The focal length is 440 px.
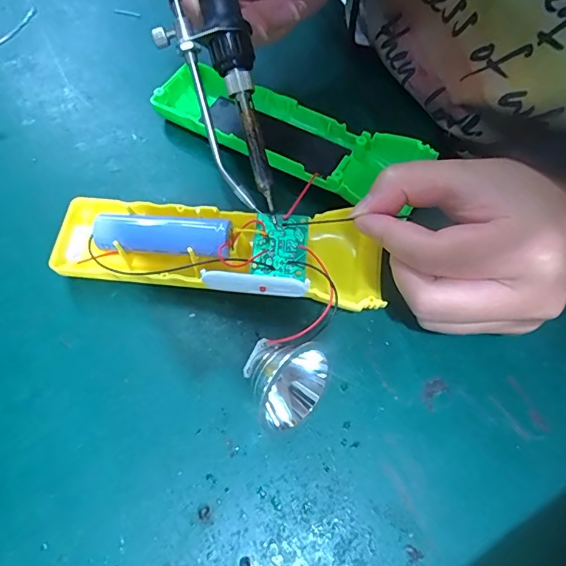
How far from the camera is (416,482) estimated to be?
0.643ft

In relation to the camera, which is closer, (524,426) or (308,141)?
(524,426)

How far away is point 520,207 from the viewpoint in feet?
0.564

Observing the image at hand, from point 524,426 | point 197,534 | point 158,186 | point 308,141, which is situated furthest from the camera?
point 308,141

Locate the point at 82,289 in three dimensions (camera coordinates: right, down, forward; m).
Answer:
(-0.105, 0.004, 0.230)

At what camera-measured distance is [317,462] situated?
19.8 cm

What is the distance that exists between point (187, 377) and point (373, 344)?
0.093 metres

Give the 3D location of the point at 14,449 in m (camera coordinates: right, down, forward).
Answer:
(-0.120, 0.074, 0.197)

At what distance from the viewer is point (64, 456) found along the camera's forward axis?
0.197 meters

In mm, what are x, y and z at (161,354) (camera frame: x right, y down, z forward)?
(-60, 35, 217)

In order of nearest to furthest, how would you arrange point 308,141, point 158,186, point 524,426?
point 524,426, point 158,186, point 308,141

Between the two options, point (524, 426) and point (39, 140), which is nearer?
point (524, 426)

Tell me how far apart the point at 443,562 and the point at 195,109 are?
27.7cm

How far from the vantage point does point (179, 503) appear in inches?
7.48

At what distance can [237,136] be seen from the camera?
0.813 ft

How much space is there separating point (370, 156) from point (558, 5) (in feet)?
0.362

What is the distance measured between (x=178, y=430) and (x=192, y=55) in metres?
0.169

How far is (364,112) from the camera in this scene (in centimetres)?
28.6

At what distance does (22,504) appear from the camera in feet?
0.615

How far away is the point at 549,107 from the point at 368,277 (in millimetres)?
121

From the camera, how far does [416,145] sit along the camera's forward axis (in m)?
0.242

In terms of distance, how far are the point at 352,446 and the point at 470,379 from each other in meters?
0.068

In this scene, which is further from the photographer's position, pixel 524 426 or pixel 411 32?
pixel 411 32
